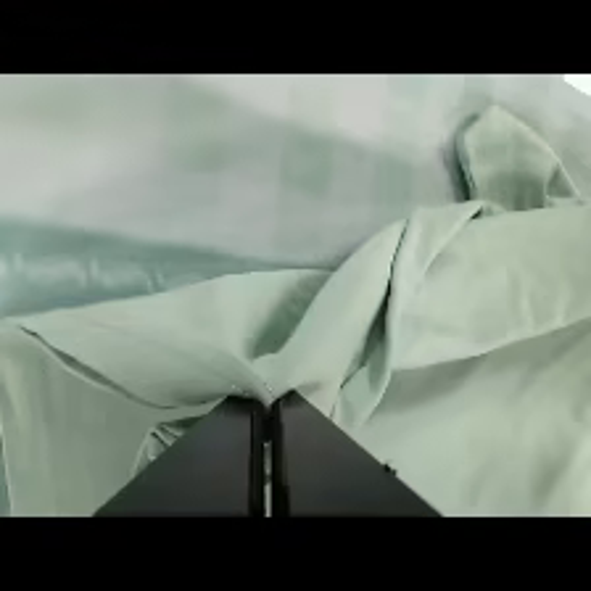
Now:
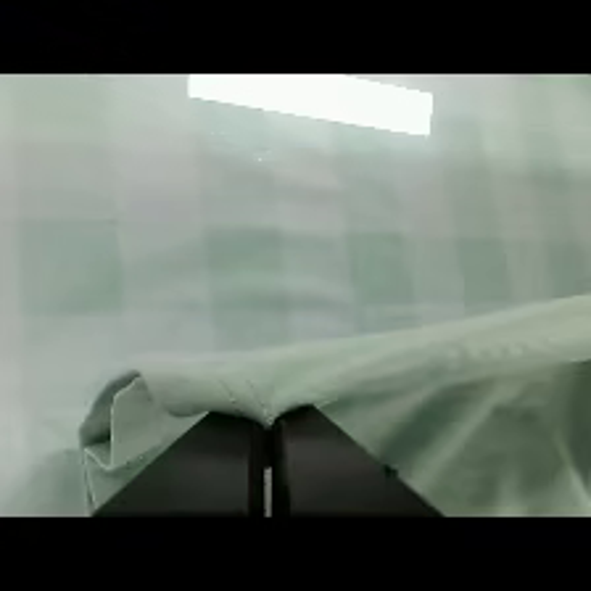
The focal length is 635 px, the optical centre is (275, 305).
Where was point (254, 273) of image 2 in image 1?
out of view
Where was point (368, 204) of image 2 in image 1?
out of view
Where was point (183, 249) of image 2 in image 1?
out of view
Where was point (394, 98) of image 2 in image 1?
out of view
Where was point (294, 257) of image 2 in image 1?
out of view
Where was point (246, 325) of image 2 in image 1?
out of view
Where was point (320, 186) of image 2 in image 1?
out of view
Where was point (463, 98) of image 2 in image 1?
out of view
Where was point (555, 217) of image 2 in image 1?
out of view
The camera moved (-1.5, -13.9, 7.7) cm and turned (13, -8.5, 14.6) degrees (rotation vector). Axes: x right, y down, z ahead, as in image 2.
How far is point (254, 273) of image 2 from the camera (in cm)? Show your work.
Same point in image 1: out of view, so can't triangulate
Depth ≈ 28.8 cm
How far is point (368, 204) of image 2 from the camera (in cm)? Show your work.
Same point in image 1: out of view, so can't triangulate
Depth ≈ 33.5 cm
